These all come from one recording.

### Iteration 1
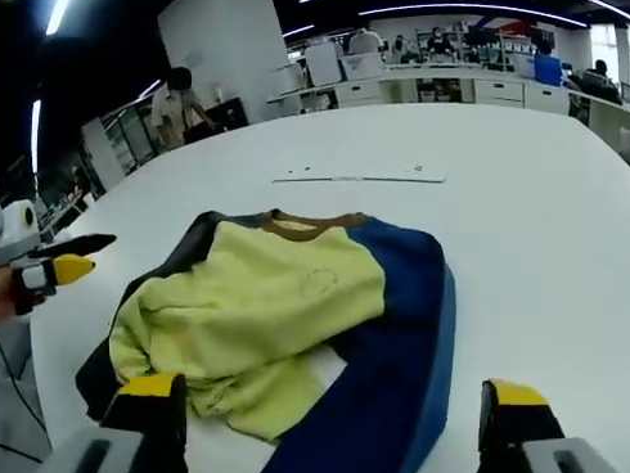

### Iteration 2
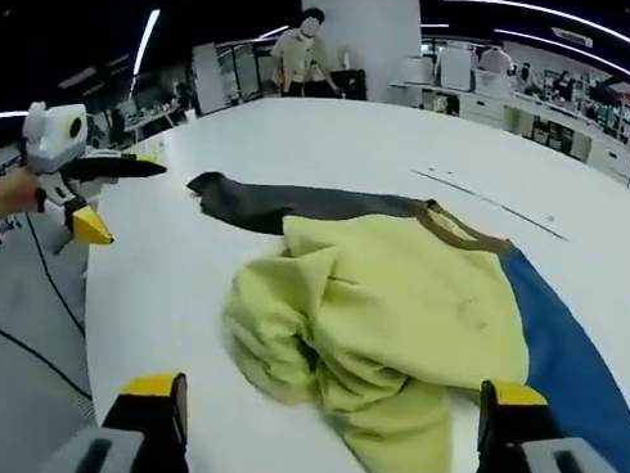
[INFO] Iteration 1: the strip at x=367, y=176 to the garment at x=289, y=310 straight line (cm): 28.8
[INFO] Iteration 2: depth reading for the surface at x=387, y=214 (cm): 34.7
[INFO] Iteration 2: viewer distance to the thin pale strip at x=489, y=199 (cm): 36.8
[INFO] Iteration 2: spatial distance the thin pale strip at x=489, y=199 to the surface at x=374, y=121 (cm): 54.9
